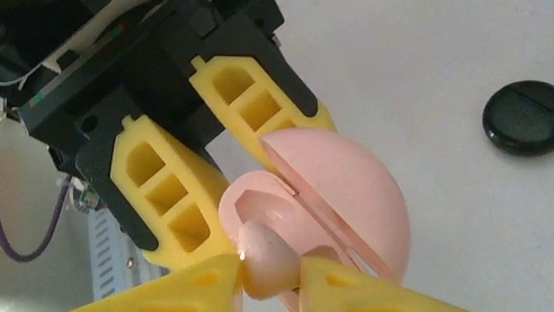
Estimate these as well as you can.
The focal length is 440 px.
- how far sideways is the black round disc at (528, 118) from the tool tip
[cm]
- Roughly 15.4 centimetres to the right.
- Along the gripper's pointing direction, how far is the fingertip plane from the black round disc at (528, 118) (cm)?
- Around 16.7 centimetres to go.
